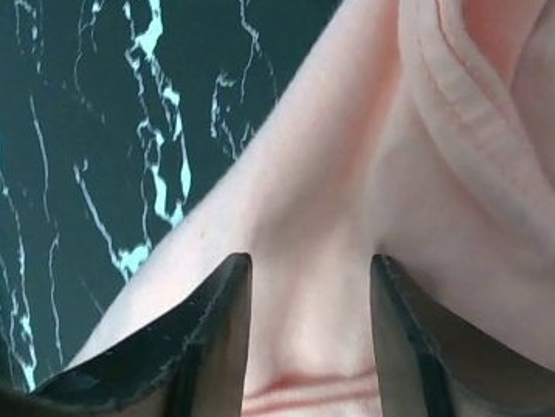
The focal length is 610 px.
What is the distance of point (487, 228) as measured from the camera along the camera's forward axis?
0.126 metres

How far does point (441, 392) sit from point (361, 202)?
74mm

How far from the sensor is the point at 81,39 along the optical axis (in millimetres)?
229

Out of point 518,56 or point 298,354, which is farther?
point 298,354

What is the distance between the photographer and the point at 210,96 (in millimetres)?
191

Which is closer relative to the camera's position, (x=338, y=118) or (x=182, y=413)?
(x=182, y=413)

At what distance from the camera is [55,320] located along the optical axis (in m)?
0.290

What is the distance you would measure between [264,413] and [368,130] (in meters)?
0.087

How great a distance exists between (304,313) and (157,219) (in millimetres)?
83

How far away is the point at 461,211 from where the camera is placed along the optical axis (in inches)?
5.05

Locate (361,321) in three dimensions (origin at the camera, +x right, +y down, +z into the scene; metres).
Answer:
(0.021, 0.028, 0.152)

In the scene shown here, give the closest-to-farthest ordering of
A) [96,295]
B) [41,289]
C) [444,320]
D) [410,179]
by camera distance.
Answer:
[444,320]
[410,179]
[96,295]
[41,289]

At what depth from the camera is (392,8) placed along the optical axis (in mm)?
125

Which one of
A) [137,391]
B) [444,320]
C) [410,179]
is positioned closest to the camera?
[137,391]

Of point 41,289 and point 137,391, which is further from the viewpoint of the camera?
point 41,289

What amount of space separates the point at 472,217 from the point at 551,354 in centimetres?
3.2

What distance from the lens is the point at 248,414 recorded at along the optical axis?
0.577ft

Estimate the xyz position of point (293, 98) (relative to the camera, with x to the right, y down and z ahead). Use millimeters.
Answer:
(4, -26, 144)

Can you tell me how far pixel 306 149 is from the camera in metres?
0.143

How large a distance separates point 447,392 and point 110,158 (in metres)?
0.186

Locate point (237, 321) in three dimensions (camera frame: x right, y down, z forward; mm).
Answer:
(-8, 23, 124)

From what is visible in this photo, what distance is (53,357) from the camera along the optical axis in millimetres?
300
